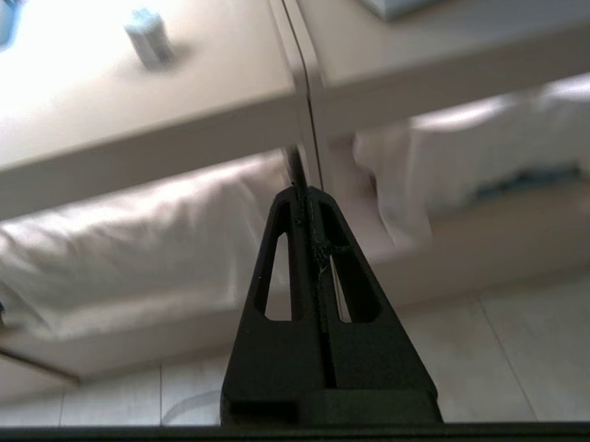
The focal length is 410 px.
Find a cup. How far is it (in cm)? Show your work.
Position in the image: (147, 39)
Edges: (133, 45), (164, 30)
Size in the image = sqrt((164 - 133)**2 + (45 - 30)**2) = 34 px
Real size ~ 4.6 cm
Distance from the camera = focal length * real size / size in the image = 410 * 4.6 / 34 = 55.5 cm
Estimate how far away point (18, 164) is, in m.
0.493
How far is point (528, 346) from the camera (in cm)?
110.0
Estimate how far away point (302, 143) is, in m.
0.550
